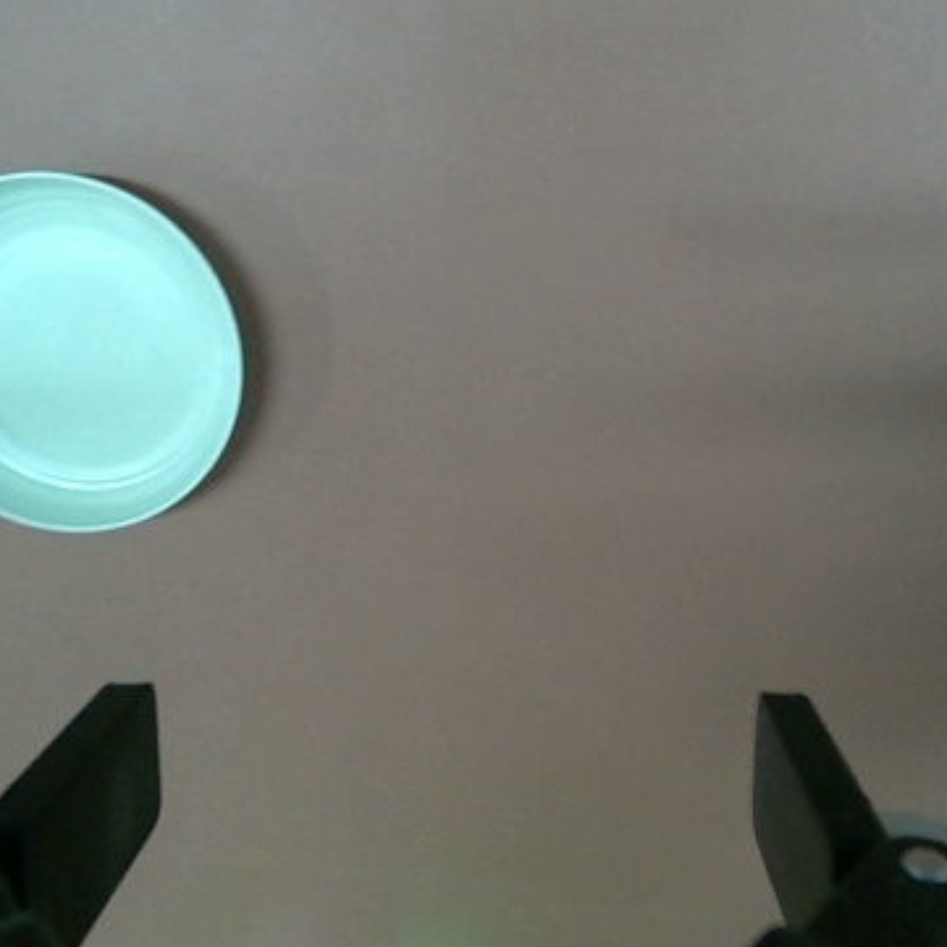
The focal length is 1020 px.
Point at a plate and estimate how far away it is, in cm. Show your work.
Position in the image: (56, 334)
Edge pixels: (59, 174), (59, 528)
Size in the image = 528 − 174 = 354 px
Real size ≈ 19.7 cm
Depth = focal length × real size / size in the image = 1020 × 19.7 / 354 = 56.8 cm
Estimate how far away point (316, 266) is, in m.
0.56
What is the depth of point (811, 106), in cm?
53.1
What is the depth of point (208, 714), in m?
0.62
